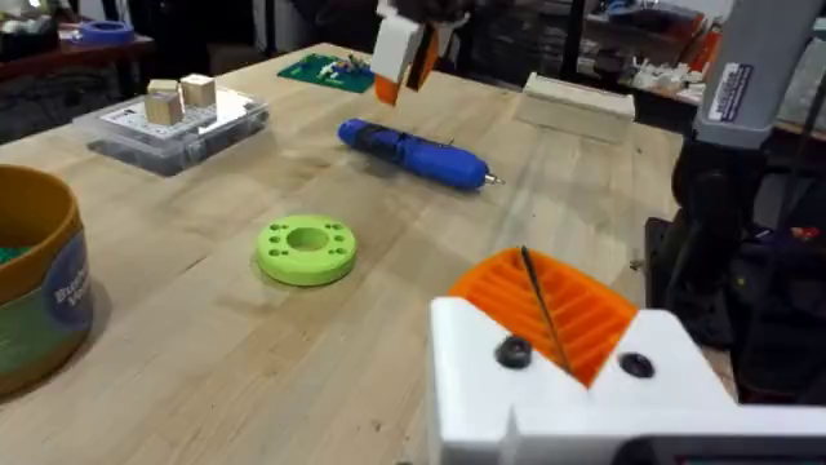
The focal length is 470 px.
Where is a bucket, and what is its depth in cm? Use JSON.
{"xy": [36, 287], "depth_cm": 26.3}
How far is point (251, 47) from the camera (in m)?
2.023
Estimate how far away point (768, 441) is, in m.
0.082
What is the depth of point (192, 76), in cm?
59.7
